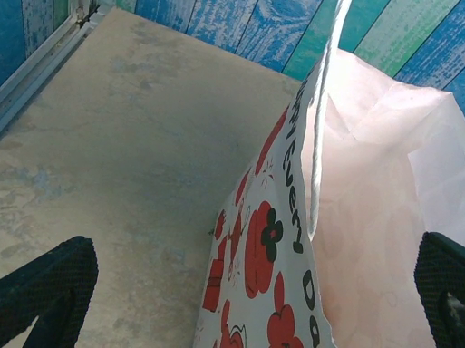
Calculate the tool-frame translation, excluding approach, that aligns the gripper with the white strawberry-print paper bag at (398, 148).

right by 12.2 cm; down by 7.8 cm

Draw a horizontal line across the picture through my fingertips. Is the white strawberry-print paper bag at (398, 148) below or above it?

above

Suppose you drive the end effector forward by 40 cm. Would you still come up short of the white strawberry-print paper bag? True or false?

false

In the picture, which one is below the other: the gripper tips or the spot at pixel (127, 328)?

the spot at pixel (127, 328)

